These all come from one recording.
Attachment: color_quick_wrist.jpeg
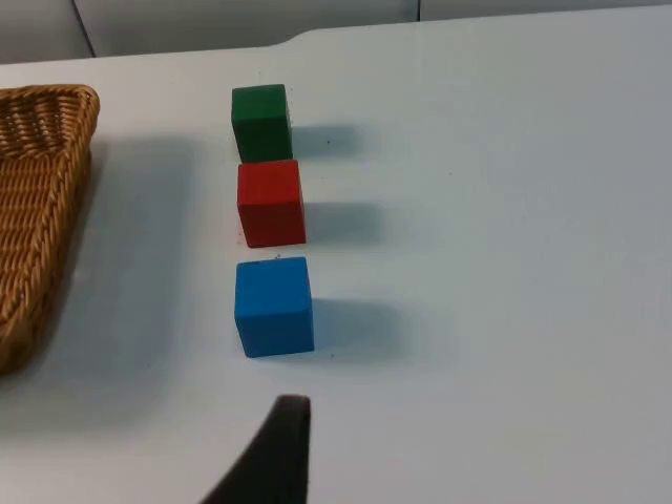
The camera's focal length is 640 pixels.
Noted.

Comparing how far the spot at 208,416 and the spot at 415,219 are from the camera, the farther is the spot at 415,219.
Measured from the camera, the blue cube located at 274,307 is 41.3 cm away.
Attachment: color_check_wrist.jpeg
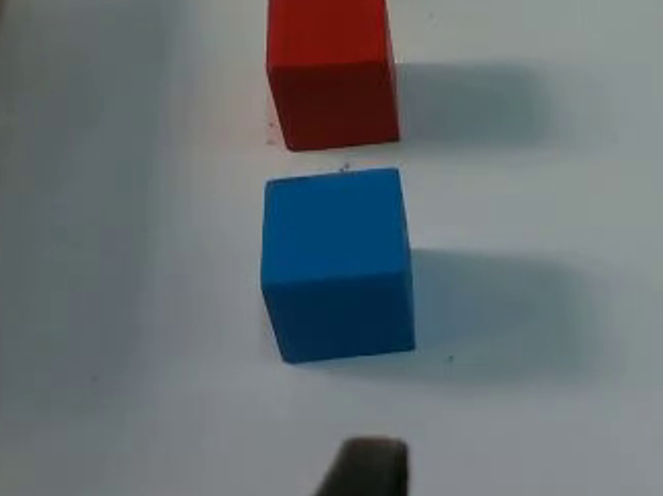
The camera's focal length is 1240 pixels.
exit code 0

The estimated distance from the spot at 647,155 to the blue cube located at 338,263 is 15.2 cm.
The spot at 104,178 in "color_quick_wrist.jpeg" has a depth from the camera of 57.2 cm.
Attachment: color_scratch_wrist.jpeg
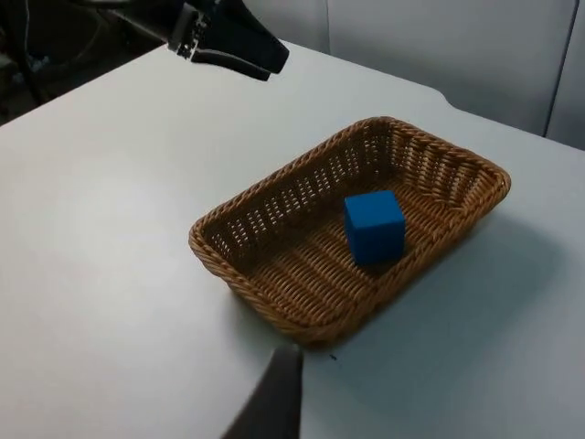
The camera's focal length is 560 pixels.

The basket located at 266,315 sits 45.8 cm from the camera.
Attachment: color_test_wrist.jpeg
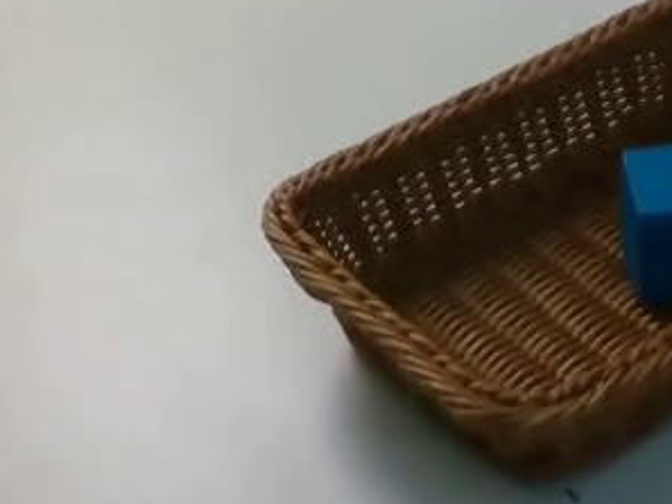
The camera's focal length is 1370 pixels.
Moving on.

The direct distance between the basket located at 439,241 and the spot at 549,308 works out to 6.5 cm.
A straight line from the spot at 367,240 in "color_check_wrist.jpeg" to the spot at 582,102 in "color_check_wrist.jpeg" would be 14.4 cm long.
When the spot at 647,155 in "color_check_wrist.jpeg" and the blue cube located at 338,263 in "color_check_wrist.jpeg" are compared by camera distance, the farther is the spot at 647,155 in "color_check_wrist.jpeg".
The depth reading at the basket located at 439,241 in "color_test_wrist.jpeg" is 64.0 cm.
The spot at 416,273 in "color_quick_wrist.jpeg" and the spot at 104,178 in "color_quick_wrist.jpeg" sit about 29.3 cm from each other.
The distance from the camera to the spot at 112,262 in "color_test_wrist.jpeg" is 67.9 cm.
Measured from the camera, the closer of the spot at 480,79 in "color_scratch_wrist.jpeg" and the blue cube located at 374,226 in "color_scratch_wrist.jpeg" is the blue cube located at 374,226 in "color_scratch_wrist.jpeg".
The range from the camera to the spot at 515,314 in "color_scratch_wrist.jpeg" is 51.5 cm.
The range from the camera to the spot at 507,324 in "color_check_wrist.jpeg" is 45.4 cm.
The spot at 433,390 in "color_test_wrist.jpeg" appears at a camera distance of 50.0 cm.
